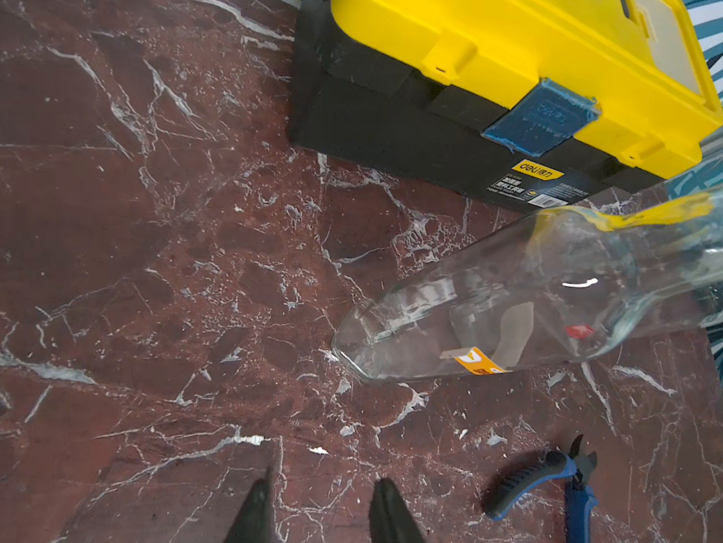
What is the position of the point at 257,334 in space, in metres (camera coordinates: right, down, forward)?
(-0.081, 0.045, 0.283)

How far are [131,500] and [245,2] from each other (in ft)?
1.35

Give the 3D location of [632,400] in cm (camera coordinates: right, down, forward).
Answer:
(32.5, 14.7, 49.4)

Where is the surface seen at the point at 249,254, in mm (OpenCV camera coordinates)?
(-91, -13, 299)

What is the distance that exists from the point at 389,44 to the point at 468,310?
157 millimetres

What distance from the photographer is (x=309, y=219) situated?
33.6cm

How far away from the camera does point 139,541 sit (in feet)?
0.69

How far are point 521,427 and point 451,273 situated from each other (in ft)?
0.83

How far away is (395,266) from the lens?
14.55 inches

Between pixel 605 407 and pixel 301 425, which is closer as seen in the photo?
pixel 301 425

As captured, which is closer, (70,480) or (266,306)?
(70,480)

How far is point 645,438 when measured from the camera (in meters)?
0.48

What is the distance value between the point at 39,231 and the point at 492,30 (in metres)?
0.32

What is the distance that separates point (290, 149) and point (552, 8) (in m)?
0.21

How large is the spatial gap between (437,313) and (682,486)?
49.0cm

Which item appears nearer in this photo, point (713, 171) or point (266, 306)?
point (266, 306)

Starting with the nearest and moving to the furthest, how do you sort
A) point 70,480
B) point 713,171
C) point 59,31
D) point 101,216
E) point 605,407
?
point 70,480, point 101,216, point 59,31, point 605,407, point 713,171

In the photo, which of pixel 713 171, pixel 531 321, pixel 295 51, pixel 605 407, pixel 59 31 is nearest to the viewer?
pixel 531 321

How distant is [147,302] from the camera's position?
0.25 meters

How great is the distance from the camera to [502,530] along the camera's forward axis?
345 mm

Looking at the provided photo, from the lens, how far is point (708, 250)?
135 millimetres

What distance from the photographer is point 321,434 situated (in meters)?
0.29

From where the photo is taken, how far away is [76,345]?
0.22 metres
